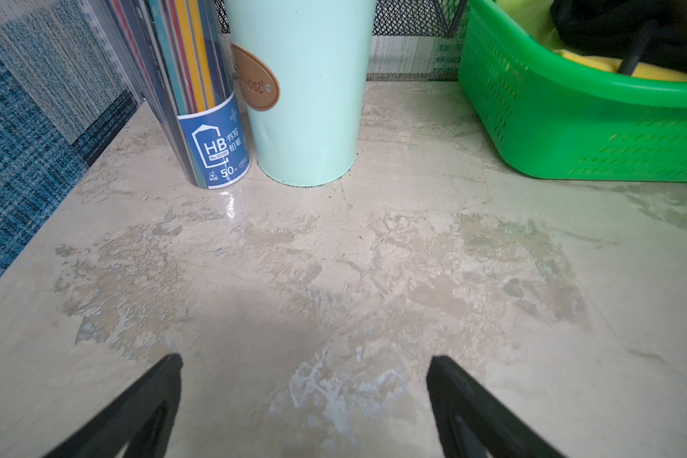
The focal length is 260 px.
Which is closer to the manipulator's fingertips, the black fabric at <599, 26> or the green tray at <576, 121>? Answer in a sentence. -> Pretty sure it's the green tray.
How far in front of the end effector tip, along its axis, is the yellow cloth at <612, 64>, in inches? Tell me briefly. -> 5.0 in forward.
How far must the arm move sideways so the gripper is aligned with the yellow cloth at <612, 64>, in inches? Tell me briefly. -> Roughly 7.5 in right.
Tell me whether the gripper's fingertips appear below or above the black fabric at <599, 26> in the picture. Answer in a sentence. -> In the picture, the gripper's fingertips are below the black fabric at <599, 26>.
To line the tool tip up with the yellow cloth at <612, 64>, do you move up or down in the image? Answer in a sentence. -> Head up to aim at the yellow cloth at <612, 64>.
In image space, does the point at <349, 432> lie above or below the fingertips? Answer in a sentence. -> In the shot, the point at <349, 432> is below the fingertips.
